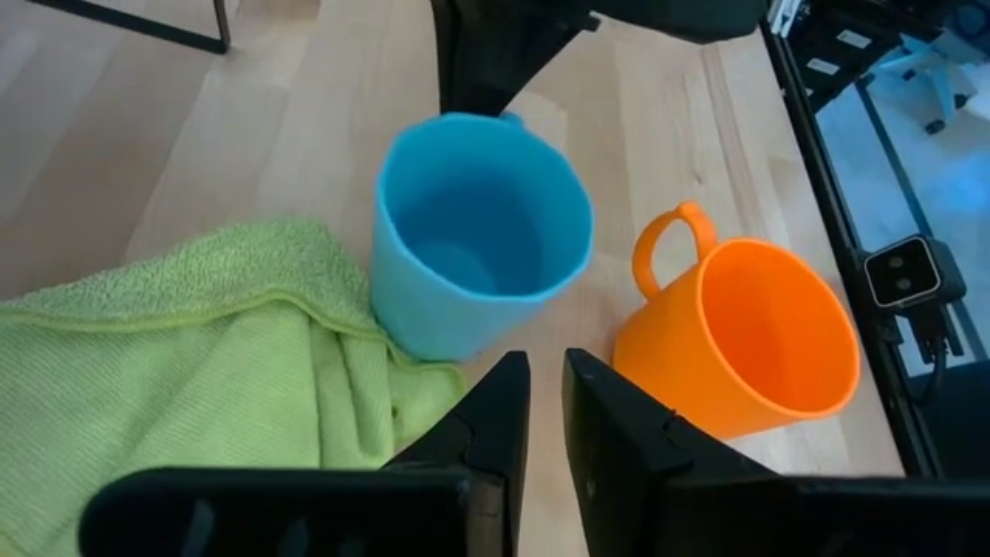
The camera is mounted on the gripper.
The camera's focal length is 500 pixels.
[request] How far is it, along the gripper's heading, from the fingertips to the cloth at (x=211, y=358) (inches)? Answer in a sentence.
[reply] The remaining forward travel before the fingers are even with the cloth at (x=211, y=358) is 3.4 in.
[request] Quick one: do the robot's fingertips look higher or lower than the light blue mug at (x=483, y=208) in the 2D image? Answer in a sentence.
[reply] In the 2D image, the robot's fingertips appear lower than the light blue mug at (x=483, y=208).
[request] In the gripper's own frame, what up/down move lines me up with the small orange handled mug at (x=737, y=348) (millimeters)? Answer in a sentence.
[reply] The gripper's vertical error to the small orange handled mug at (x=737, y=348), expressed in its own frame, is 74 mm down.
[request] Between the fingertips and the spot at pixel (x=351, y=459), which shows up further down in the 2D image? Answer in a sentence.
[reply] The spot at pixel (x=351, y=459) is further down in the 2D image.
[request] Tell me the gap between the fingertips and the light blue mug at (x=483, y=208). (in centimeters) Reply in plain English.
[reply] Straight-line range from the fingertips to the light blue mug at (x=483, y=208): 14.0 cm.
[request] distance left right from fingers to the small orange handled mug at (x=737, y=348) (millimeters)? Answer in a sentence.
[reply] The TCP must translate sideways to align with the small orange handled mug at (x=737, y=348), by 122 mm right.
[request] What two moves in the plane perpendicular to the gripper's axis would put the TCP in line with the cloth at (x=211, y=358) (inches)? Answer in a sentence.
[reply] The alignment correction needed for the cloth at (x=211, y=358) in the gripper's own frame is 5.1 in left and 1.7 in down.
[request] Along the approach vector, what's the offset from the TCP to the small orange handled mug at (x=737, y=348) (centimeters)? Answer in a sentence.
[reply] Projected onto the approach axis, the distance from the fingertips to the small orange handled mug at (x=737, y=348) comes to 15.4 cm.
